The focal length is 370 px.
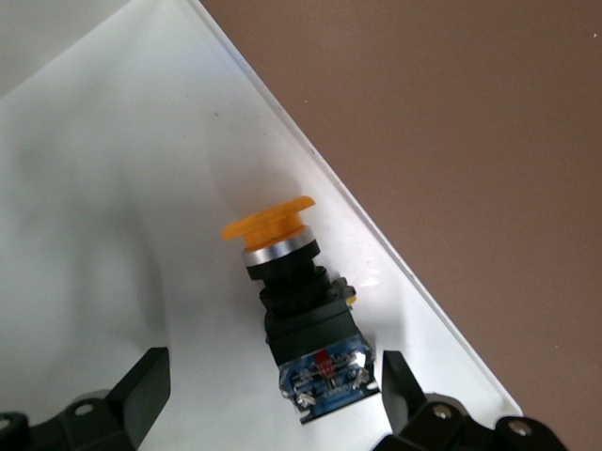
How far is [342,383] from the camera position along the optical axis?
13.6 cm

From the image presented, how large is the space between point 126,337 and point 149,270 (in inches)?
1.27

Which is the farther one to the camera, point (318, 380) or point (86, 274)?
point (86, 274)

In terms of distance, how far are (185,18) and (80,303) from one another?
0.443 ft

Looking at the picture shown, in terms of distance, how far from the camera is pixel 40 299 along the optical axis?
160mm

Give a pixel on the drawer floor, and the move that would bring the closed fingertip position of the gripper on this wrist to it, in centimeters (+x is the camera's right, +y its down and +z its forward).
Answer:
(113, 235), offset (-7.4, -5.6, -0.3)

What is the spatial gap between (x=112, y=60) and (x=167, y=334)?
124 millimetres

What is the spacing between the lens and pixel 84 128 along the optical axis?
159 millimetres

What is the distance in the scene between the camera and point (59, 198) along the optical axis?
159mm

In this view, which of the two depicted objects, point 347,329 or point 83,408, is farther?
point 347,329

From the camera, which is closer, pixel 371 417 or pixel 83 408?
pixel 83 408

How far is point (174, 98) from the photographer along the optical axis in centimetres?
16.0

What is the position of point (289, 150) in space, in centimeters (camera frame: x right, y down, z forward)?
(-0.6, -3.3, 15.8)

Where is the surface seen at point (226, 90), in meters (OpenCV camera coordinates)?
(-0.034, -0.060, 0.159)

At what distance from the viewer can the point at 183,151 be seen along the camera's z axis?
0.160 metres

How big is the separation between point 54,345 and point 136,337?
37 mm

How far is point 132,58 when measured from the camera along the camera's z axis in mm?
159

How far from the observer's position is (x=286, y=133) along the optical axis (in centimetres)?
15.8
